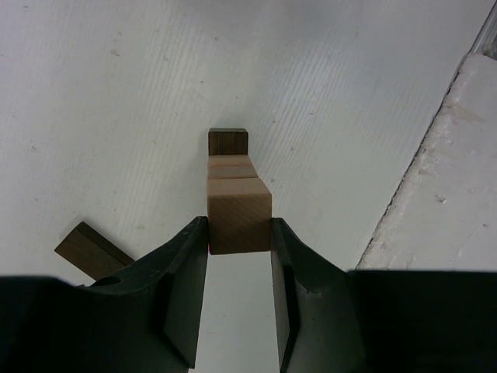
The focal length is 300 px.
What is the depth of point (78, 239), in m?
0.25
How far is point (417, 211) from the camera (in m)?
0.29
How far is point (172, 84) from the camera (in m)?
0.24
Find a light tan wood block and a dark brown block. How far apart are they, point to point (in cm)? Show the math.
Light tan wood block: pixel (238, 202), depth ≈ 13.8 cm
Dark brown block: pixel (85, 248), depth ≈ 25.6 cm
Difference in the image plane ≈ 14.3 cm
Depth difference = 25.6 - 13.8 = 11.8 cm
Total distance = √(difference in the image plane² + depth difference²) = √(14.3² + 11.8²) = 18.5 cm
